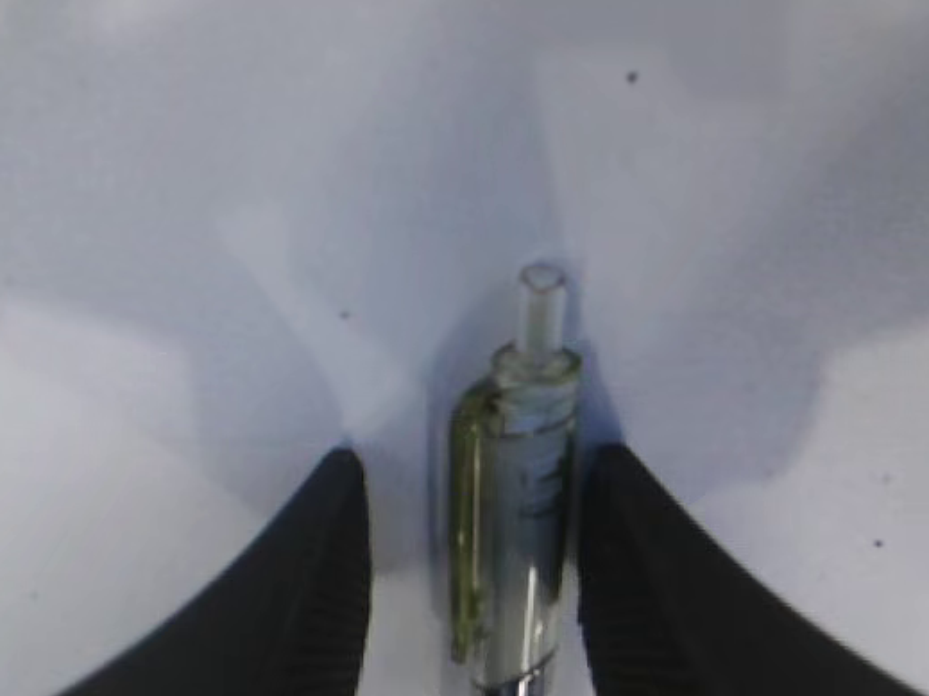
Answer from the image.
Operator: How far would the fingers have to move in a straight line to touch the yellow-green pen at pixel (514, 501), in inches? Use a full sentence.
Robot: The distance separating the yellow-green pen at pixel (514, 501) from the fingertips is 0.5 inches.
